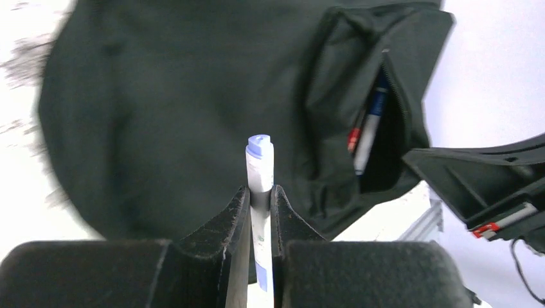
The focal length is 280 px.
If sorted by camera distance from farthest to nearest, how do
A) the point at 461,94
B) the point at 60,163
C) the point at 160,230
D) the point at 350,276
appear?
the point at 461,94
the point at 160,230
the point at 60,163
the point at 350,276

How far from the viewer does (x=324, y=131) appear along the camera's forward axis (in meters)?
0.256

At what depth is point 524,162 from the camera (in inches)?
8.49

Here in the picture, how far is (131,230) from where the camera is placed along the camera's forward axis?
20.8 cm

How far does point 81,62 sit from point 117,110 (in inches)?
1.40

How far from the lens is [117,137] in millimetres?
192

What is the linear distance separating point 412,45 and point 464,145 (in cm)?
49.5

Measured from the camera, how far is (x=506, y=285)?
0.661 m

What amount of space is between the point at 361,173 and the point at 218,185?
0.526 feet

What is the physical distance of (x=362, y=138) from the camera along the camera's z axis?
0.295 m

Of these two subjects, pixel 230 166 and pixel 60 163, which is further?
pixel 230 166

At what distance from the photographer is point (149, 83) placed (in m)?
0.193

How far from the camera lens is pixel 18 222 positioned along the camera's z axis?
0.194 metres

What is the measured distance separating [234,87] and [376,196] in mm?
197

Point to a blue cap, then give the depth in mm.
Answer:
[259, 160], 123 mm

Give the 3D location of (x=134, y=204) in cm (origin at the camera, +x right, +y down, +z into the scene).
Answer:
(-10.5, 3.5, 20.6)

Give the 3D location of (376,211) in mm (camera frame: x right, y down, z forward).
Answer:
(188, 101, 515)

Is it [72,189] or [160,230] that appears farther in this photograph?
[160,230]

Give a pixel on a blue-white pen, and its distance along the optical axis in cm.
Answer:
(370,125), 28.9 cm
